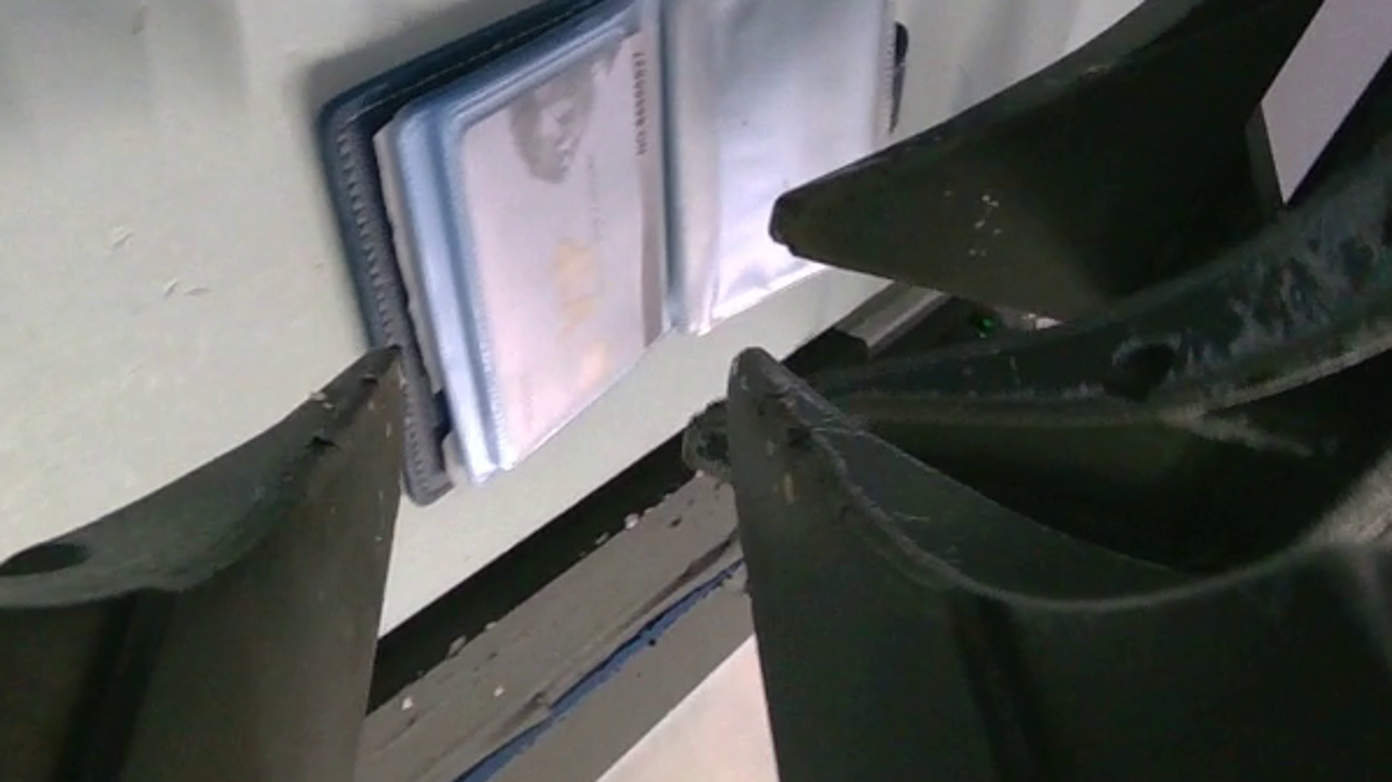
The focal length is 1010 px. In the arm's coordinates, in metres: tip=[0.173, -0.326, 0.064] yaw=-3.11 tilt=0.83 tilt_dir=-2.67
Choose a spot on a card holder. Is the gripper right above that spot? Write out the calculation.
Card holder: pixel (375, 103)
Spot straight below the gripper: (362, 244)
Gap right in the picture: about 0.008 m
Gap up in the picture: about 0.025 m
Picture right, in the arm's axes = (cos(yaw), sin(yaw)) = (cos(-3.11), sin(-3.11)) = (-1.000, -0.032)
Picture up, in the arm's axes = (-sin(yaw), cos(yaw)) = (0.032, -1.000)
Move = gap right * picture right + gap up * picture up = 0.008 * (-1.000, -0.032) + 0.025 * (0.032, -1.000) = (-0.007, -0.025) m
Target = tip + move = (0.173, -0.326) + (-0.007, -0.025) = (0.166, -0.351) m
Length of the move = sqrt((-0.007)^2 + (-0.025)^2) = 0.026 m
Lined up (within 0.02 m)? 0.026 >= 0.02, so no
